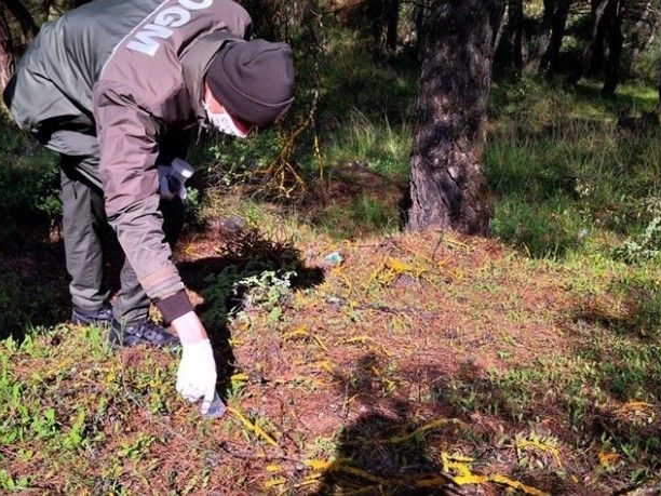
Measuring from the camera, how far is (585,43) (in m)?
19.1

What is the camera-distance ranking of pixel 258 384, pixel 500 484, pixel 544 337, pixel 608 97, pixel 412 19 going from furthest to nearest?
1. pixel 412 19
2. pixel 608 97
3. pixel 544 337
4. pixel 258 384
5. pixel 500 484

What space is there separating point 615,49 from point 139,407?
15273 mm

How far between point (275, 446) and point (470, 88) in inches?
114

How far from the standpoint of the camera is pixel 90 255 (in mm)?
3233

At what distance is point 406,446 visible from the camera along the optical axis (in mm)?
2517

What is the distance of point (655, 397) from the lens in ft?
9.31

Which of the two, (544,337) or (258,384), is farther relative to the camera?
(544,337)

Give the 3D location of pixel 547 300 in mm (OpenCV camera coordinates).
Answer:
(1187, 291, 3815)

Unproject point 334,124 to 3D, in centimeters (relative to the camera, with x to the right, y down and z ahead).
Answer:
(5, -170, 938)

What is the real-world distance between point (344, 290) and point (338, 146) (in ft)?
14.7

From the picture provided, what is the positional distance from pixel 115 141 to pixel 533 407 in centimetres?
190

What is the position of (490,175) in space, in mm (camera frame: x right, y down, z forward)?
(1612, -731, 6961)

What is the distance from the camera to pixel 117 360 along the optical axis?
286 centimetres

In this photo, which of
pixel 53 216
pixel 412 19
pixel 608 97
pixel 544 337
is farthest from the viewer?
pixel 412 19

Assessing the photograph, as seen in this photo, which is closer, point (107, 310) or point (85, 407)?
point (85, 407)

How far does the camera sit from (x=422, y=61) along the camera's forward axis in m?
4.62

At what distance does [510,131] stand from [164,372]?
23.9ft

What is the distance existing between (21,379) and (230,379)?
84 centimetres

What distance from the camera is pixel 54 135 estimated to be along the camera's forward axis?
2.96m

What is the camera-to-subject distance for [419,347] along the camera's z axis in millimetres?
3235

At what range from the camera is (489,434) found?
2.57m

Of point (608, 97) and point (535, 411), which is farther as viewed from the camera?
point (608, 97)
